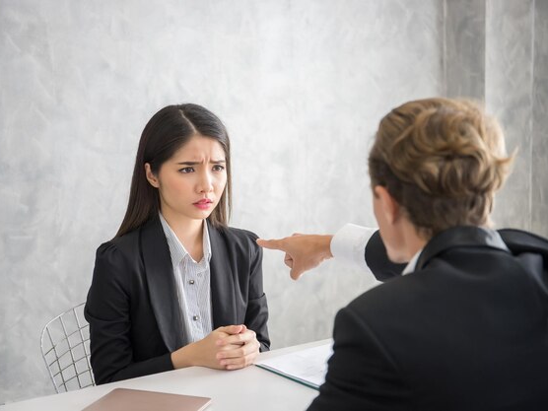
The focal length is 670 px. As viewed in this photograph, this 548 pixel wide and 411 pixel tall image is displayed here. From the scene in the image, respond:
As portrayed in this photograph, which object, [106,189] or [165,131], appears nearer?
[165,131]

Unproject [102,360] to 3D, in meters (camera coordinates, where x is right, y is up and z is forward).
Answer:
(-0.48, -0.44, 1.91)

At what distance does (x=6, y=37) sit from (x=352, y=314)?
88.3 inches

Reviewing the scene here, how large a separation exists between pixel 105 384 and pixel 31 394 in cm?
141

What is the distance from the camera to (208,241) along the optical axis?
216 centimetres

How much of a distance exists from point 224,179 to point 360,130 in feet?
5.70

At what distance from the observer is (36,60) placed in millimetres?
2763

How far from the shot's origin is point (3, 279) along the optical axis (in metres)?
2.76

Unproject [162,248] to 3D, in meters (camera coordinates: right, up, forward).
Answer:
(-0.34, -0.13, 2.06)

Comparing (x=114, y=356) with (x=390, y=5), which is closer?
(x=114, y=356)

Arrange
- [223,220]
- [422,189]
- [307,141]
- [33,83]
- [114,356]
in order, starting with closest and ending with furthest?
[422,189] < [114,356] < [223,220] < [33,83] < [307,141]

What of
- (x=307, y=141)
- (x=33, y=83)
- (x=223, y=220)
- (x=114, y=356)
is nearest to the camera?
(x=114, y=356)

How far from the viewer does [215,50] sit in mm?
3214

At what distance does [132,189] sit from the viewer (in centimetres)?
214

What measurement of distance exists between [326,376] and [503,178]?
0.43m

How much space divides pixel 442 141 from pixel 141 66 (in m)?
2.21

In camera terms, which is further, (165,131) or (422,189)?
(165,131)

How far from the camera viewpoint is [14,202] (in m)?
2.76

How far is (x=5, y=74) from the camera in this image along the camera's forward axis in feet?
8.86

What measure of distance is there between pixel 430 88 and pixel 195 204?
2292 mm

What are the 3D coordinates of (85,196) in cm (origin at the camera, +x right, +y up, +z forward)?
(-81, 4, 292)

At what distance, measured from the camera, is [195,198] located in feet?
6.74

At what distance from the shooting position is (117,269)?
1.97m
